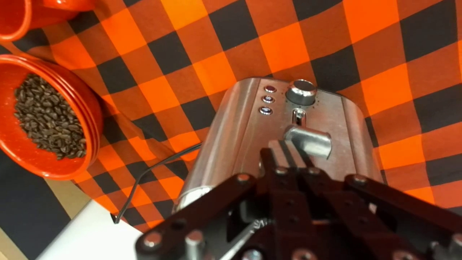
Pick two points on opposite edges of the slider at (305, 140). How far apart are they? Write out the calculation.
Physical size ≈ 3.3 cm
Edges: (283, 135), (331, 147)
Apparent size = √((331 − 283)² + (147 − 135)²) = 49 px
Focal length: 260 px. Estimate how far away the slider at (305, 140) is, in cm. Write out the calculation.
Depth = focal length × physical size / apparent size = 260 × 3.3 / 49 = 17.5 cm
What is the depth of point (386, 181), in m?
0.316
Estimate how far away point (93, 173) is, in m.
0.445
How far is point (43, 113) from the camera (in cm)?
34.7
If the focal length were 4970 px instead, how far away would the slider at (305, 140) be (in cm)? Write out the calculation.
Depth = focal length × physical size / apparent size = 4970 × 3.3 / 49 = 334.7 cm
